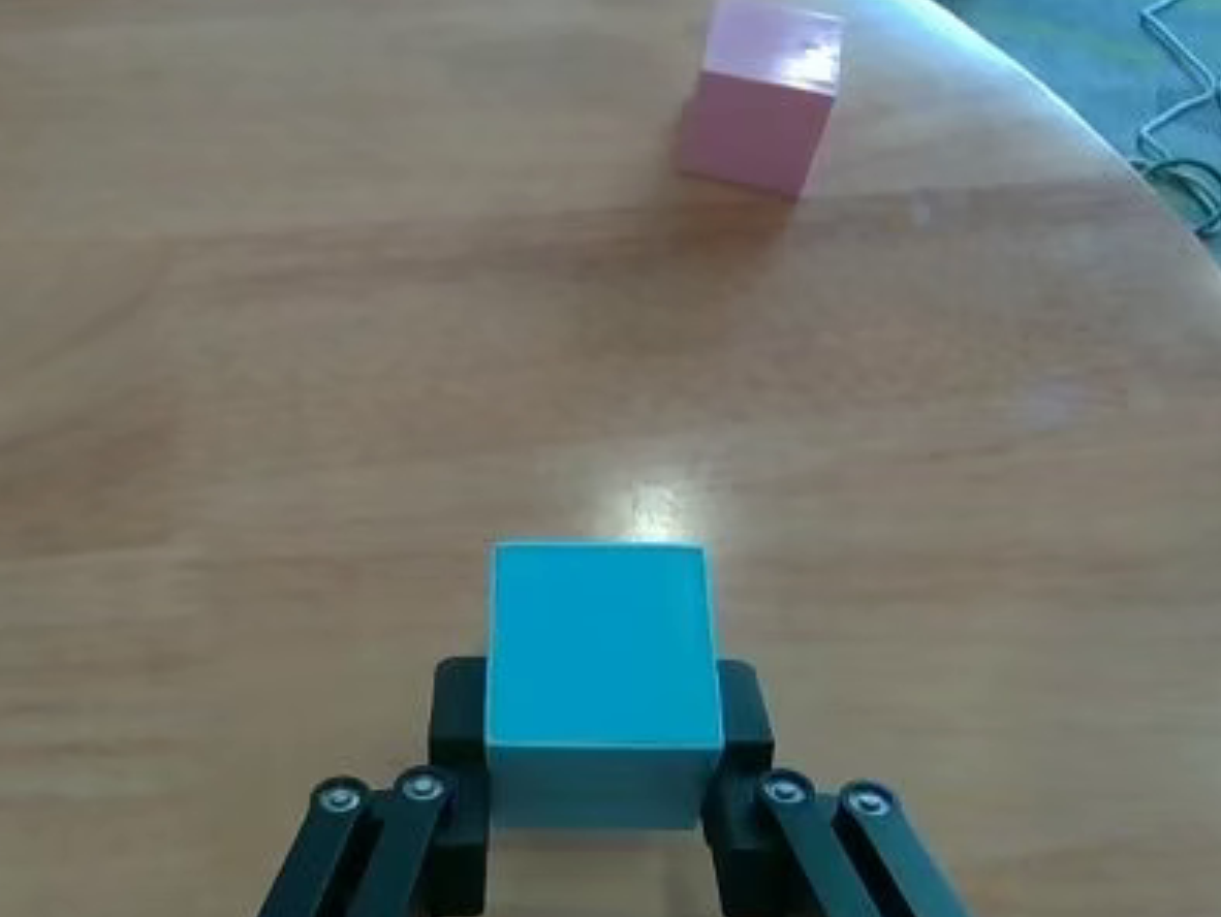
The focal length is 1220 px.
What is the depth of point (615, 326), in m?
0.255
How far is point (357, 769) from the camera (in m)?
0.194
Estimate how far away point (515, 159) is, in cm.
28.4
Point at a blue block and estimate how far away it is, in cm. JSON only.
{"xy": [605, 735], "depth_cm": 15.2}
